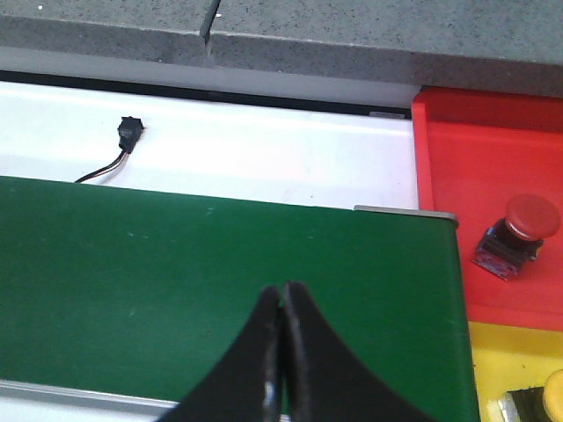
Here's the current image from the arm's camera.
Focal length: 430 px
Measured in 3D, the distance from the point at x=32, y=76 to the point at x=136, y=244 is 326 millimetres.
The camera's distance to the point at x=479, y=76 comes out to 416 millimetres.
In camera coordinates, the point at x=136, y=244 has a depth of 317 millimetres.
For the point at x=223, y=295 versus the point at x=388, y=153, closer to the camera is the point at x=223, y=295.
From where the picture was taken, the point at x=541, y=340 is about 333 millimetres away.
